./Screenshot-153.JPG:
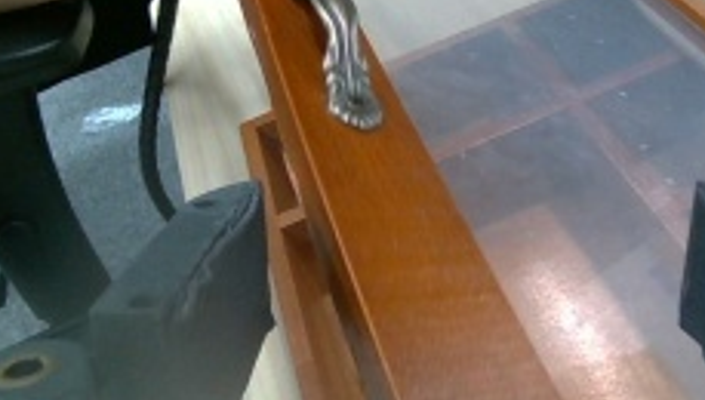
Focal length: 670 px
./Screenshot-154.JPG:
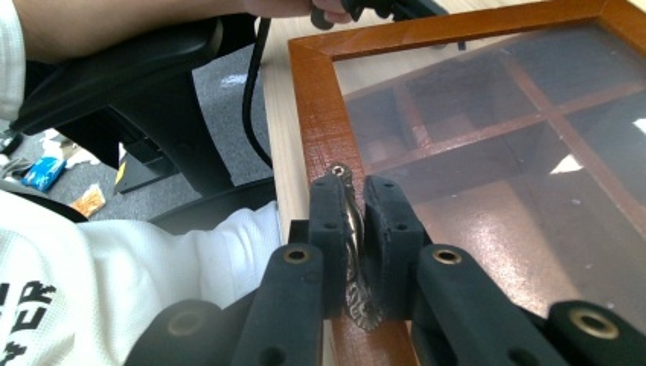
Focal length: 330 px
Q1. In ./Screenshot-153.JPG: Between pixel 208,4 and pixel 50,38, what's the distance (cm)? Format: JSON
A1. {"answer_cm": 14.1}

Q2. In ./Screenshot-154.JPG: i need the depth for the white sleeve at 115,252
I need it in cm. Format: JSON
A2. {"answer_cm": 30.3}

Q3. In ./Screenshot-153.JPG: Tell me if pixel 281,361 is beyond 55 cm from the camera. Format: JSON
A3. {"answer": false}

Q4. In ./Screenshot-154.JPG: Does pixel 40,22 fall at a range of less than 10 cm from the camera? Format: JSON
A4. {"answer": false}

